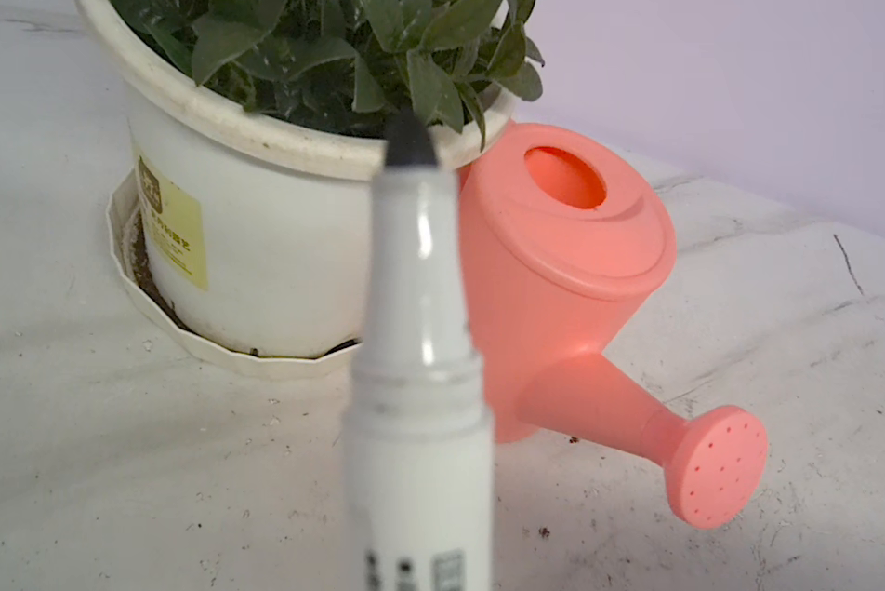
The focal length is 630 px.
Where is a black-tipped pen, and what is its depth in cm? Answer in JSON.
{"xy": [419, 490], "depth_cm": 5.1}
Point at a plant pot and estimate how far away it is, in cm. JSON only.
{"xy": [249, 239], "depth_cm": 24.2}
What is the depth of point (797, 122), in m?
0.522
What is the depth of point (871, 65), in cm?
48.6
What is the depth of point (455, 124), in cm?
18.7
